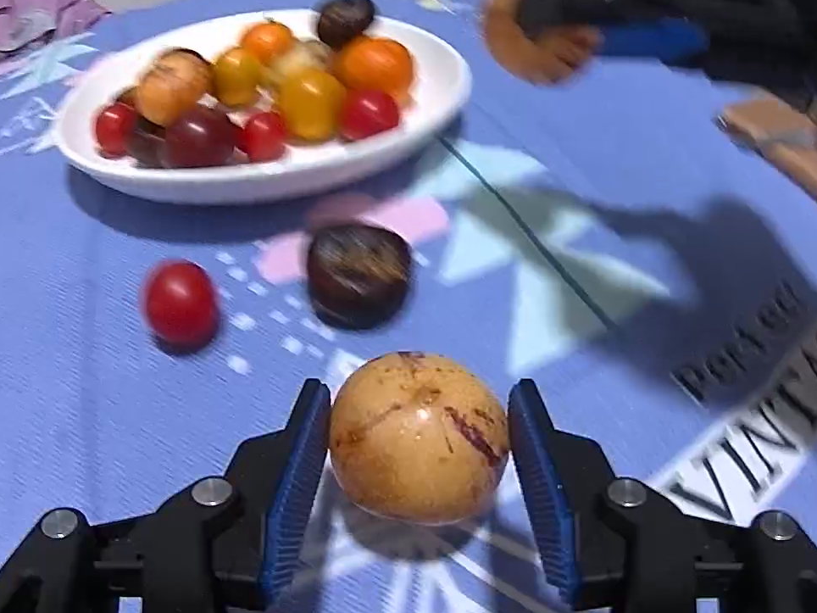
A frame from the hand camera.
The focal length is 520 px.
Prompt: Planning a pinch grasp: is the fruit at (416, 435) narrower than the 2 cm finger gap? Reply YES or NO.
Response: NO

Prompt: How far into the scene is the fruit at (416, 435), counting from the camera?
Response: 0.108 m from the camera.

